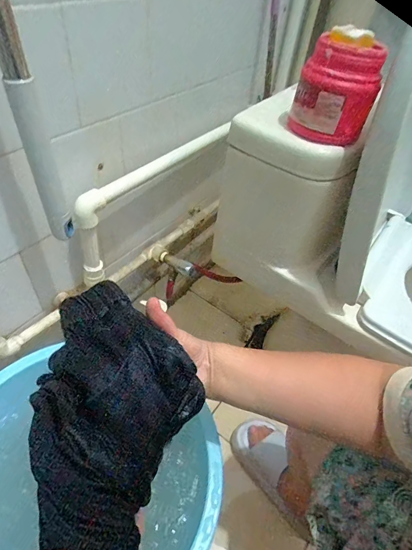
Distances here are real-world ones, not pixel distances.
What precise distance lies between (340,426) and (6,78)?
1.592ft

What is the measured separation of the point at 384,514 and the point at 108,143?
0.613 meters

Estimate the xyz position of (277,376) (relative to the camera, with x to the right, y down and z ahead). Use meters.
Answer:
(0.076, 0.109, 0.369)

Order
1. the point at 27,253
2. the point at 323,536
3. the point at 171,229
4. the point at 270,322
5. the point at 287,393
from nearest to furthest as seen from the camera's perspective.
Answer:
1. the point at 287,393
2. the point at 323,536
3. the point at 27,253
4. the point at 171,229
5. the point at 270,322

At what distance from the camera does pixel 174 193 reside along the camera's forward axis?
2.749 feet

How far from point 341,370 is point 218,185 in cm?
36.4

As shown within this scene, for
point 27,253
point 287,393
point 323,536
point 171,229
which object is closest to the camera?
point 287,393

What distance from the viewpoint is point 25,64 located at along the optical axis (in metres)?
0.344

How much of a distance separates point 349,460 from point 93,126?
1.867ft

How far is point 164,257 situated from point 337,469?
51.3cm

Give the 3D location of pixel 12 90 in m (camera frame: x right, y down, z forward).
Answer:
(-0.199, -0.189, 0.353)

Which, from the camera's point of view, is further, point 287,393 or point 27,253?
point 27,253

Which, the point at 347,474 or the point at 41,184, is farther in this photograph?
the point at 41,184

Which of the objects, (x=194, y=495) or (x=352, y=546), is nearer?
(x=352, y=546)

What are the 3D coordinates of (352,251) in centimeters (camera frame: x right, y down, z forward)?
(25.5, -4.2, 59.9)

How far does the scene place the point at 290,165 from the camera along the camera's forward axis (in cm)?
47.7

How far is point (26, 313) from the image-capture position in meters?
0.600

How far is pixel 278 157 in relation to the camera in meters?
0.480

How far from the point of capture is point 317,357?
0.374 m

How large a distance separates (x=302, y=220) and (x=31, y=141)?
40.1 cm

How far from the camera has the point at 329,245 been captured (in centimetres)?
59.5

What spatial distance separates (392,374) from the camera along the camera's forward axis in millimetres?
348

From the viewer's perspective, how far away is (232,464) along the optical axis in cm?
76.3
